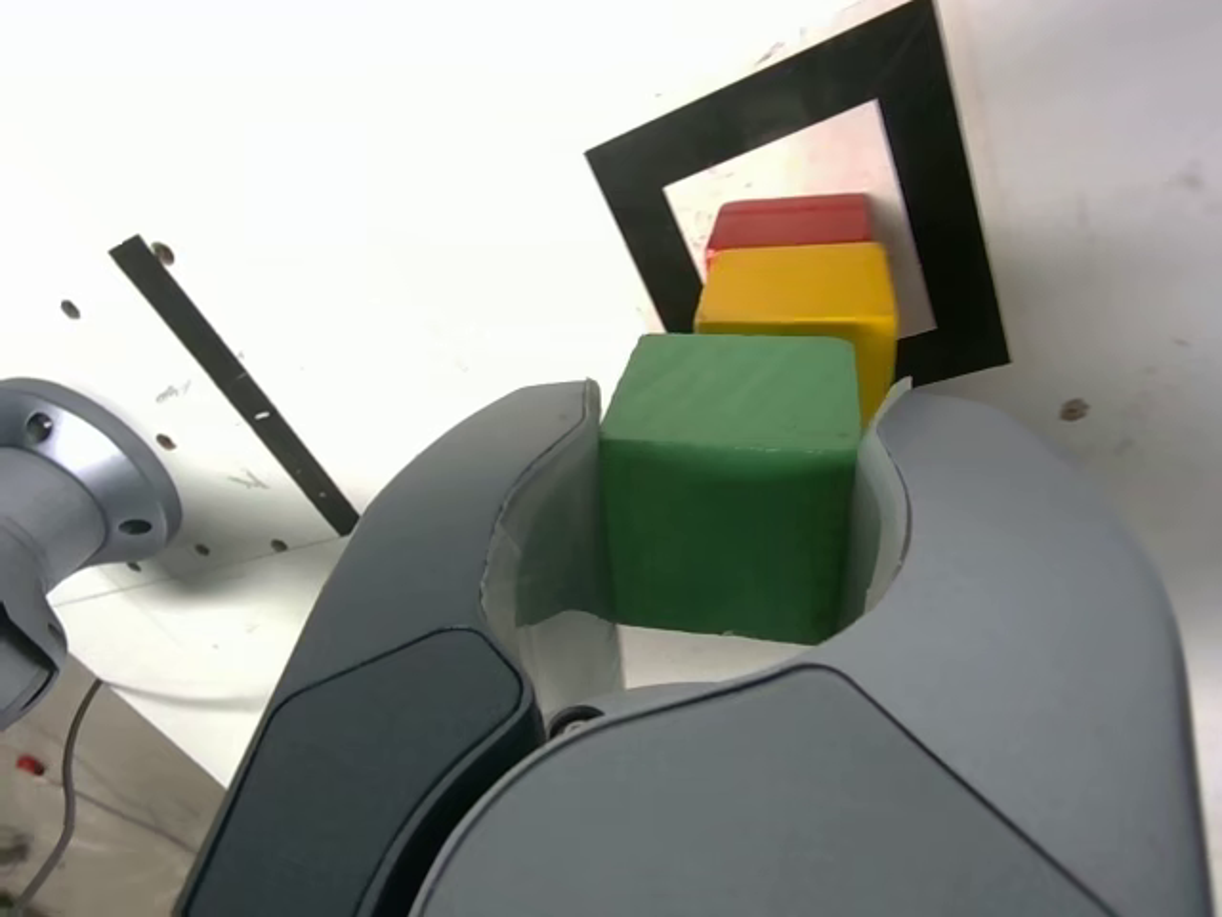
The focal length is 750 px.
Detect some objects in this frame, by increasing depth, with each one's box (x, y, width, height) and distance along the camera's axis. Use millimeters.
yellow cube: [695, 243, 202, 181], 157 mm
red cube: [706, 193, 167, 73], 196 mm

